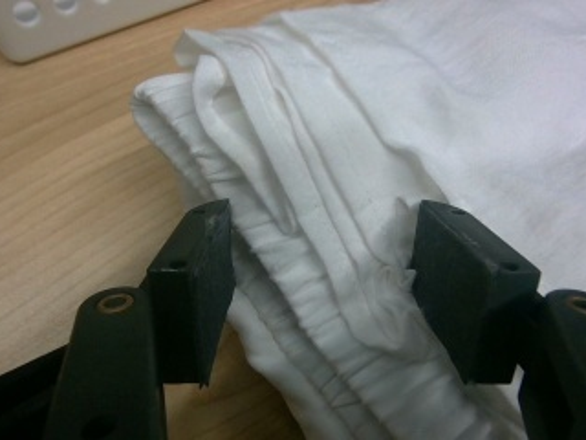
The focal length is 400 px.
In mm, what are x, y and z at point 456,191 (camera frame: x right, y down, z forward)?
(43, -7, 104)

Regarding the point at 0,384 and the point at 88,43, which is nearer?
the point at 0,384

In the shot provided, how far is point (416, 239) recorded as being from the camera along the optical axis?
0.098 meters

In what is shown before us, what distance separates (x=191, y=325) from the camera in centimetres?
7.3

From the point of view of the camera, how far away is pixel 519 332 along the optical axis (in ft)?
0.242

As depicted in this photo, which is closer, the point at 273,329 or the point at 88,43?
the point at 273,329

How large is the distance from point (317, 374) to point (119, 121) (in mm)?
125

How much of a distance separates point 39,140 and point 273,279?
11.6 centimetres

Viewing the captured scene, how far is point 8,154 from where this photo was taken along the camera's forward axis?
0.472 feet

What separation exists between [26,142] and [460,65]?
164 millimetres

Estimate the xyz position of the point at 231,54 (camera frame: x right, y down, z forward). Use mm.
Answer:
(-16, -44, 105)

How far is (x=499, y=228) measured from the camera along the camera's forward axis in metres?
0.105

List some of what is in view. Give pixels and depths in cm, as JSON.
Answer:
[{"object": "stacked folds", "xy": [449, 110], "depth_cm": 12.1}]

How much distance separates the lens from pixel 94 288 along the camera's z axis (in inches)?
5.03

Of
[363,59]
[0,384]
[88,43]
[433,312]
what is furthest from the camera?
[88,43]

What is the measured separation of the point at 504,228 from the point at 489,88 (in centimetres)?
5.9

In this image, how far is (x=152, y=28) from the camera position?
0.185 m

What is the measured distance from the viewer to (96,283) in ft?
0.422
